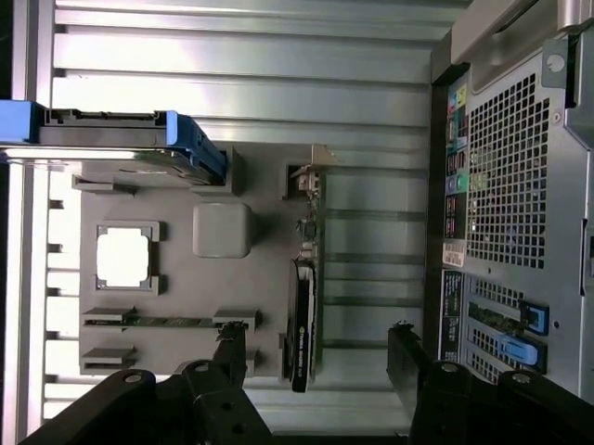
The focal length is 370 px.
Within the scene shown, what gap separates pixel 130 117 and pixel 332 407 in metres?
0.293

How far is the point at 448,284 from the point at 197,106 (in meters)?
0.275

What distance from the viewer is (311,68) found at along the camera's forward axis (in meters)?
0.331

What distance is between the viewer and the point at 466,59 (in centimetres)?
27.0

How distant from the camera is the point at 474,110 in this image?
270 millimetres

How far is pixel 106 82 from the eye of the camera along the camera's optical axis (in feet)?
1.087

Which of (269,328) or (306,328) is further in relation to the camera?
(269,328)

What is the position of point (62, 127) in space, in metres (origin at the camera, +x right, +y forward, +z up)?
(-0.113, 0.175, 0.048)

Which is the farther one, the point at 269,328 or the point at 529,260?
the point at 269,328

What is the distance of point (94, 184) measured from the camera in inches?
11.17

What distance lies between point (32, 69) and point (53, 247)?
16.5 centimetres

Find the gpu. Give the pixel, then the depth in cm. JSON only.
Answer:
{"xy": [304, 314], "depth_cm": 25.2}

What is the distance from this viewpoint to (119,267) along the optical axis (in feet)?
1.010

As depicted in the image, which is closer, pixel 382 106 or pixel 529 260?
pixel 529 260

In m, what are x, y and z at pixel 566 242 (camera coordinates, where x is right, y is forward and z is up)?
(0.132, 0.177, -0.008)

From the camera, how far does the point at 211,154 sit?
23.9 centimetres

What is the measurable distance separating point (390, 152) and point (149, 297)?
25.2 centimetres

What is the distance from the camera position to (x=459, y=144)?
0.956 feet
